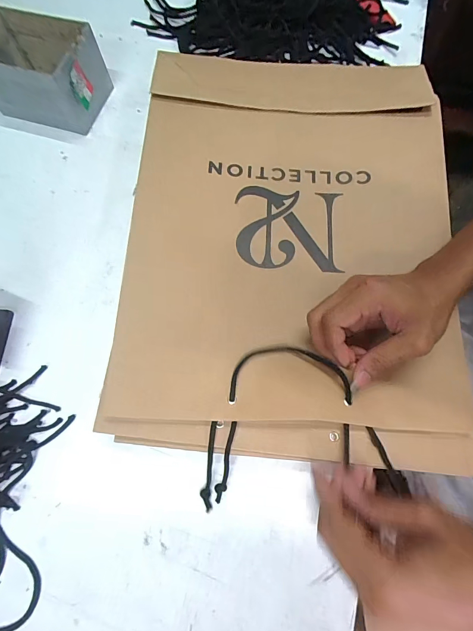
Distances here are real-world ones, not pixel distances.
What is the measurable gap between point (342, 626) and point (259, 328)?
26.6 centimetres

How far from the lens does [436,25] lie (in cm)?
53.7

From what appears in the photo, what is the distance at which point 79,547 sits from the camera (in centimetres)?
30.7

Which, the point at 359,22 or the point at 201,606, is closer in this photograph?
the point at 201,606

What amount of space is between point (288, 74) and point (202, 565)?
53.7 cm

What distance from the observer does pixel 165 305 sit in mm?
343

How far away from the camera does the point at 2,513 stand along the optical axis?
316 mm

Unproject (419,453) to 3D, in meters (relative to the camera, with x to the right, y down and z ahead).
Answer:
(0.161, 0.122, 0.289)

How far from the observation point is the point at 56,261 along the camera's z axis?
407 mm

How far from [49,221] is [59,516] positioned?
1.101 feet

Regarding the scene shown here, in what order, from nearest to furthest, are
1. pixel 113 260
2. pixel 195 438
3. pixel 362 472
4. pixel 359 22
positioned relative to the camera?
1. pixel 362 472
2. pixel 195 438
3. pixel 113 260
4. pixel 359 22

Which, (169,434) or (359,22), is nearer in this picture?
(169,434)

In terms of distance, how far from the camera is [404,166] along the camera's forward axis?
381 millimetres

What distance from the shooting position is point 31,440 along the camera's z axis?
1.108 feet

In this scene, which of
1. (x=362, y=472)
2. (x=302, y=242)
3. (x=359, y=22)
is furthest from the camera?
(x=359, y=22)

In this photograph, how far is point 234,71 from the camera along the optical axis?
1.346 feet

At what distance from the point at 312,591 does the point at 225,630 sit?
0.08m

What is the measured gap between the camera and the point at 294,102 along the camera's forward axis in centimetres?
39.3

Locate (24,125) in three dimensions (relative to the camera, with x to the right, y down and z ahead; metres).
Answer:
(-0.304, -0.272, 0.481)

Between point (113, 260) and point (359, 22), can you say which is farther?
point (359, 22)

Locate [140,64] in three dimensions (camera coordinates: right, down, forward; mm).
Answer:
(-146, -382, 510)

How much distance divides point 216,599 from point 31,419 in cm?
24.7

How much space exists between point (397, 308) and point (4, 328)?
0.41 m
